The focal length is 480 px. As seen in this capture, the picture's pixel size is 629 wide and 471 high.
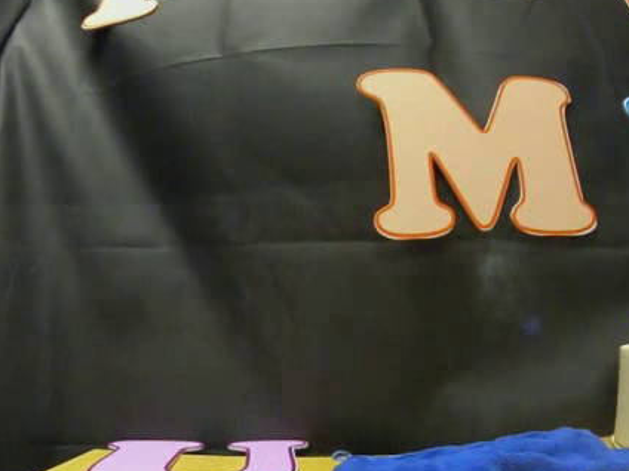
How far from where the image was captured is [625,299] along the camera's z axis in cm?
62.1

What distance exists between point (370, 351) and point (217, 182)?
36.2 centimetres

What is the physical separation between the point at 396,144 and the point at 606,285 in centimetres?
39.6

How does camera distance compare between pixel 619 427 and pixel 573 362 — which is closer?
pixel 619 427

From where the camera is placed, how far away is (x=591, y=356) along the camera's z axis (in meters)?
0.605

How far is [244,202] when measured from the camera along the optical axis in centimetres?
70.0

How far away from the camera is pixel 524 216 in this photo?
661 millimetres

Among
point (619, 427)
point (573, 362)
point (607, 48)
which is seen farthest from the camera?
point (607, 48)

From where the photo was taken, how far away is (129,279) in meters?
0.673

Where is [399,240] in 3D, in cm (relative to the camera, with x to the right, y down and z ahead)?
(12.1, 0.6, 67.1)

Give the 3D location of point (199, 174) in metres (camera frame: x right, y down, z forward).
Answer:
(-0.171, -0.112, 0.708)

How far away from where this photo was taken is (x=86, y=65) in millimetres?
762

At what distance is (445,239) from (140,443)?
1.860 ft

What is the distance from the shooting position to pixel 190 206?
0.702 m

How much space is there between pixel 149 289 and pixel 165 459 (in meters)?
0.285

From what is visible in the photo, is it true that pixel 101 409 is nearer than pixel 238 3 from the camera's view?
Yes

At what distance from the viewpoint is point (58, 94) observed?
2.377ft

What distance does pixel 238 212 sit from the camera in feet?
2.289

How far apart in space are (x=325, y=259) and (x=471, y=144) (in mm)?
301

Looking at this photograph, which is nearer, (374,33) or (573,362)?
(573,362)

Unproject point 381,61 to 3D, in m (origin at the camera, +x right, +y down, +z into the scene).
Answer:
(0.113, -0.336, 0.745)

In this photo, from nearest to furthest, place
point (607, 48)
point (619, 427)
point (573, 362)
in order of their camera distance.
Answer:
point (619, 427)
point (573, 362)
point (607, 48)

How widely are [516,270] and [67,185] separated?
2.288 ft
